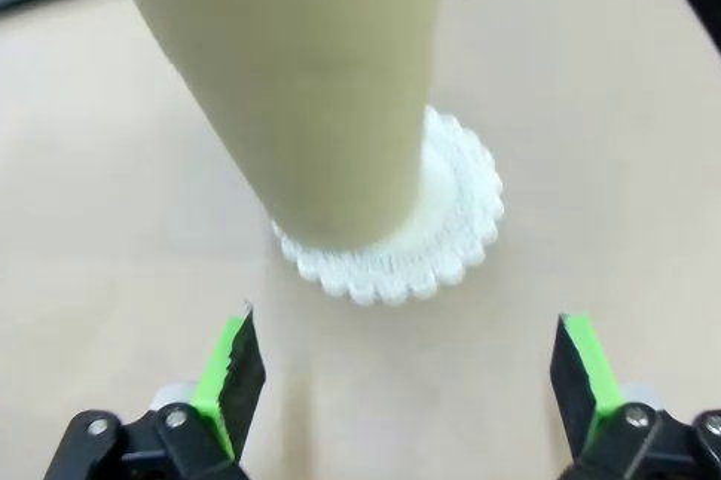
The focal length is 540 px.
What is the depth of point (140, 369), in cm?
19.0
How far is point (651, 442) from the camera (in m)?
0.09
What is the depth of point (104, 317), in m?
0.20
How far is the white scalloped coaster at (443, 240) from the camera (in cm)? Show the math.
Actual size ≈ 9.1 cm
Opposite edges: (323, 287), (492, 158)
Size in pixels = sqrt((492 - 323)^2 + (287 - 158)^2) = 213 px
Depth = focal length * actual size / size in pixels = 540 * 9.1 / 213 = 23.1 cm
